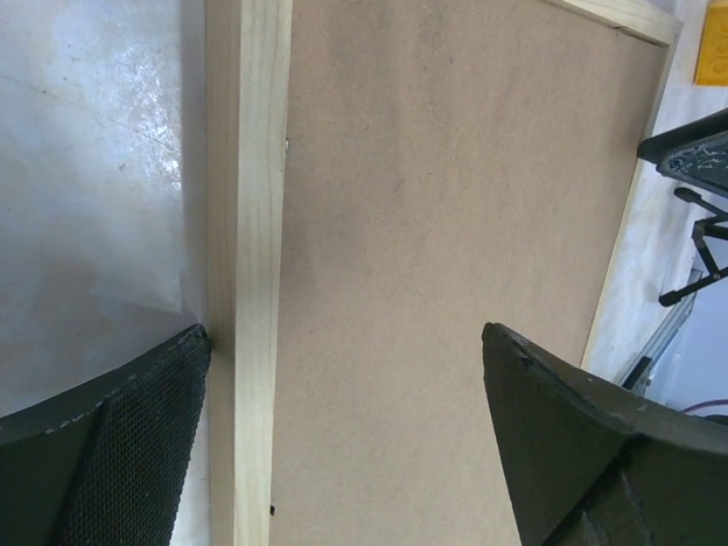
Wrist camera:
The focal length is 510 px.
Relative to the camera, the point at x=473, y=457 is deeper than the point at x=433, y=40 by 14 cm.
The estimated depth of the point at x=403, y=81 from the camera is 17 cm.
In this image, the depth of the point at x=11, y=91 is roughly 10 cm.
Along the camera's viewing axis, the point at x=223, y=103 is 12 cm out.
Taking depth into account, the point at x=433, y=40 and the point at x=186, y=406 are 14 cm apart.
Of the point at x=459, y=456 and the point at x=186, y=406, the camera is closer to the point at x=186, y=406.
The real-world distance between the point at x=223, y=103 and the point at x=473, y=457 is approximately 27 cm.
